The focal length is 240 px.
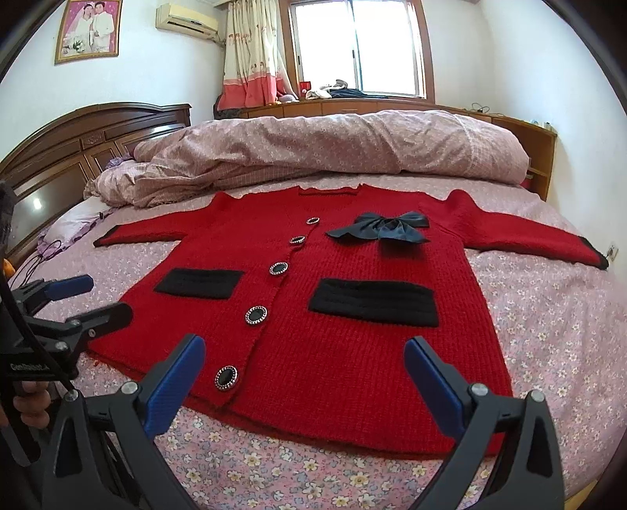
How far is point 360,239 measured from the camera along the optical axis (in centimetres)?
29.8

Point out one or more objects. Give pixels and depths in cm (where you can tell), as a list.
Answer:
- small red knit cardigan [344, 275]: 24.6 cm
- dark wooden headboard [78, 137]

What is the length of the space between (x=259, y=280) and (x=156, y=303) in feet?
0.428

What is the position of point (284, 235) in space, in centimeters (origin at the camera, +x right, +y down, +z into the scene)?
(-2.6, -4.6, 34.4)

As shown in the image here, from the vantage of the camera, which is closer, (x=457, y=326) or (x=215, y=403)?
(x=215, y=403)

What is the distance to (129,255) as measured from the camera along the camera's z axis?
375 millimetres

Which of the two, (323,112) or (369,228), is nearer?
(369,228)

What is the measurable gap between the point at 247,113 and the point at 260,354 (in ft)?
8.286

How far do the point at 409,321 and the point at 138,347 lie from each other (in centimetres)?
25.8

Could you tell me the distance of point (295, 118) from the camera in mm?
537

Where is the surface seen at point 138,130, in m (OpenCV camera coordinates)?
(-1.175, -0.985, 1.204)

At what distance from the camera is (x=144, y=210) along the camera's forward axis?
0.618m

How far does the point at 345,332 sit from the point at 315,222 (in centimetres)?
21.3

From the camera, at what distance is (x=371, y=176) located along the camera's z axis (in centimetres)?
55.1

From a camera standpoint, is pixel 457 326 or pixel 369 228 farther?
pixel 369 228

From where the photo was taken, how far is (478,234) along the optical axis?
0.905 feet

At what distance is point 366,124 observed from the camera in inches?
20.18

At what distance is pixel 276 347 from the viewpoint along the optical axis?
18.4 centimetres
